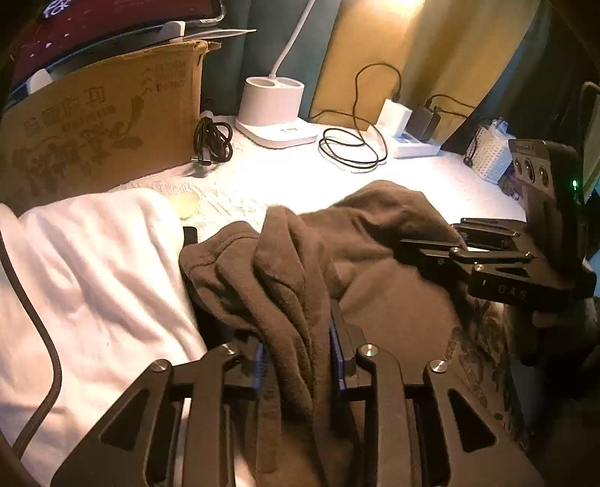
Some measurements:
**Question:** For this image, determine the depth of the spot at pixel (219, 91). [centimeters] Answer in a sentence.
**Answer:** The spot at pixel (219, 91) is at a depth of 25.0 cm.

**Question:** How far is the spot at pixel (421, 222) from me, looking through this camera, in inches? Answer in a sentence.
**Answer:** The spot at pixel (421, 222) appears at a camera distance of 6.0 in.

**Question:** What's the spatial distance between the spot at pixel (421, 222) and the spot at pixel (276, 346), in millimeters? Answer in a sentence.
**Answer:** Measured in 3D, the distance from the spot at pixel (421, 222) to the spot at pixel (276, 346) is 133 mm.

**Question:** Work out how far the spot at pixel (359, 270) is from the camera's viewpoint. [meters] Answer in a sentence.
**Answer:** From the lens, the spot at pixel (359, 270) is about 0.141 m away.

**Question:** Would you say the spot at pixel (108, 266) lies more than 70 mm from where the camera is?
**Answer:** yep

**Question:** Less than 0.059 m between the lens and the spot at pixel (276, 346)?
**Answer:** nope

